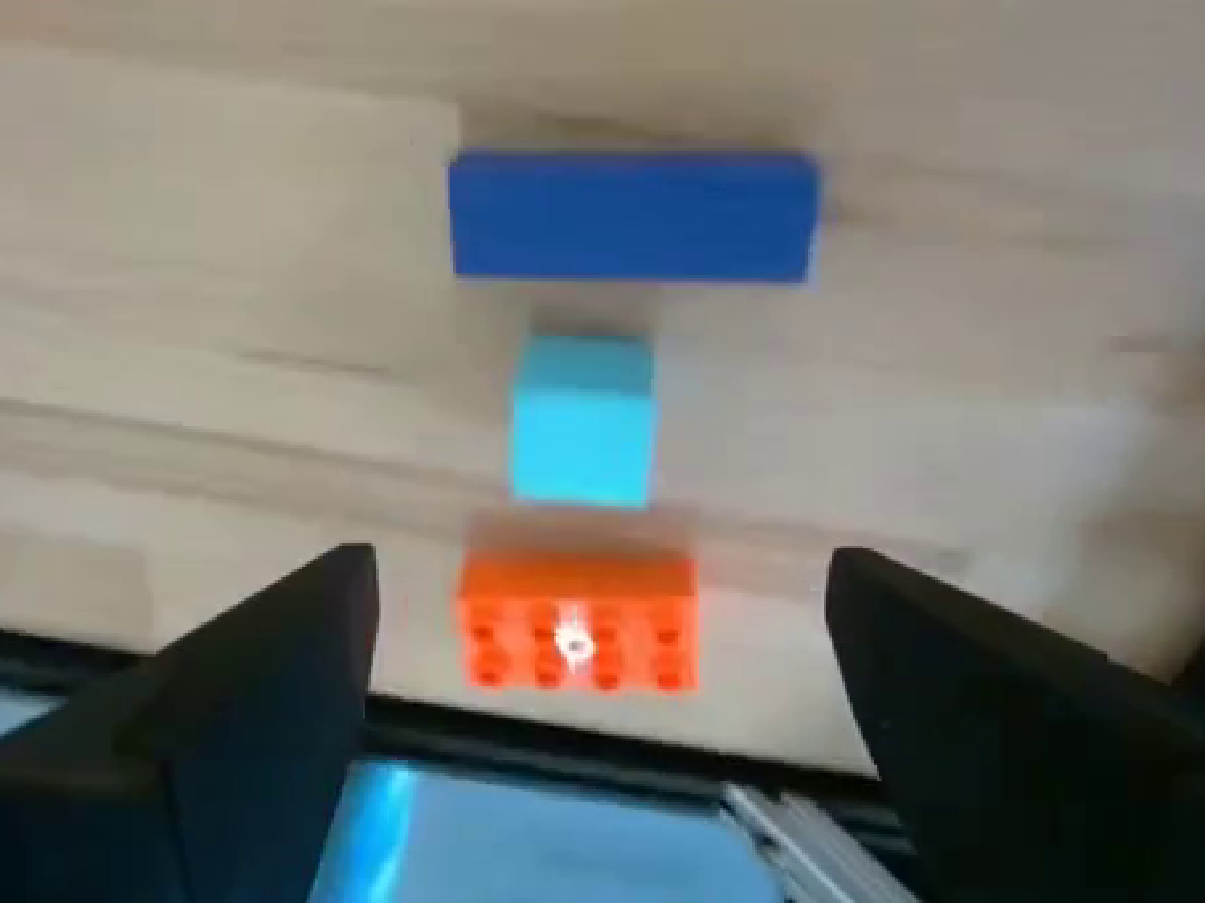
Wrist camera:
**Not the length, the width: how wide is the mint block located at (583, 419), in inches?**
1.2in

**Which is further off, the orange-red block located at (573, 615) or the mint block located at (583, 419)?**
The orange-red block

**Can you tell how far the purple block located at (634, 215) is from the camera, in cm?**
17.5cm

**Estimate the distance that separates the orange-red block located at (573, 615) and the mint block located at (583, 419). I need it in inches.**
2.6in

